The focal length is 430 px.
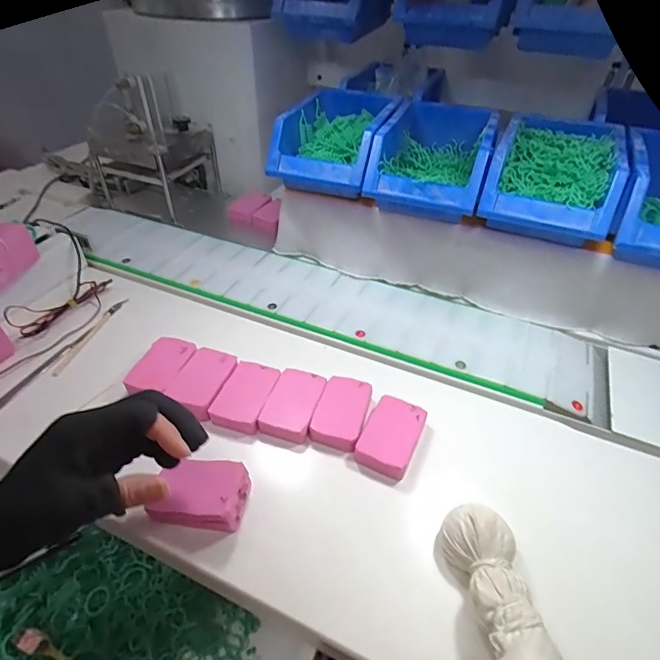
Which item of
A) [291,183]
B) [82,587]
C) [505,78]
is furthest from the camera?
[505,78]

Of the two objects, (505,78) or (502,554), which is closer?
(502,554)

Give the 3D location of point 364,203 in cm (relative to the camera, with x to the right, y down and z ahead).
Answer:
(4.2, -15.6, 53.0)

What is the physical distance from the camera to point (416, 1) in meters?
0.527

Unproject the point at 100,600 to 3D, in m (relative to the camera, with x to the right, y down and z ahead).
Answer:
(-0.209, 0.246, 0.388)

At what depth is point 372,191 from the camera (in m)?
0.483

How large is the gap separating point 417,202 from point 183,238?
38.3 centimetres

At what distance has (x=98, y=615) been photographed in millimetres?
381

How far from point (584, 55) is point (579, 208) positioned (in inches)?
8.99

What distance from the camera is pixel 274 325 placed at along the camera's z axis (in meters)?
0.514

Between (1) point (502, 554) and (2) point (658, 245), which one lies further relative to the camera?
(2) point (658, 245)

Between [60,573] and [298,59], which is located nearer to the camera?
[60,573]

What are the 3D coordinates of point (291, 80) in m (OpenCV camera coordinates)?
(-0.065, -0.421, 0.728)

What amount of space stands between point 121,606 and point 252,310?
320mm

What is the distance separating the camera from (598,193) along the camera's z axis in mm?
432

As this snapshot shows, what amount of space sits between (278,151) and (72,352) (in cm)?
33.3

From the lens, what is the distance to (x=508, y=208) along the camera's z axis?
448 mm

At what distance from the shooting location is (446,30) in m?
0.561

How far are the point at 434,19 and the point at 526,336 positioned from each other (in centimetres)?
41.4

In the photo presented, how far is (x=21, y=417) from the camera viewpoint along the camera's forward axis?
0.419 meters

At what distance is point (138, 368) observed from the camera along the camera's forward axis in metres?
0.427

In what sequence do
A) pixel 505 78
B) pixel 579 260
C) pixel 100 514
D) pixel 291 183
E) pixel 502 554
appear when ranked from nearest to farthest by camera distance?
pixel 100 514 < pixel 502 554 < pixel 579 260 < pixel 291 183 < pixel 505 78

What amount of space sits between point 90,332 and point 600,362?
1.906ft
